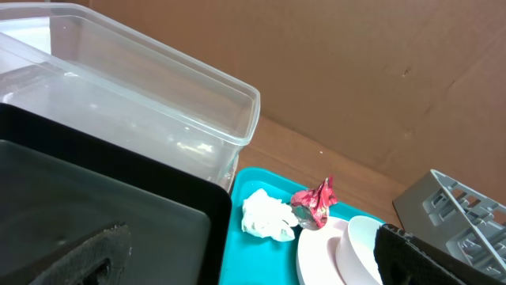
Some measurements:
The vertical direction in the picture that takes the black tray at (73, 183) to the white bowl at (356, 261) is down.
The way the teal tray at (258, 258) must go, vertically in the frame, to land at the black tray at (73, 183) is up.
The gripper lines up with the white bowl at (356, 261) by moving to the right.
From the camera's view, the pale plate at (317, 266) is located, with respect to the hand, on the right.
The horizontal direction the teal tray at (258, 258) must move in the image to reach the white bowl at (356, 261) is right.
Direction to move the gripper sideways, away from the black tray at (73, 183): right.
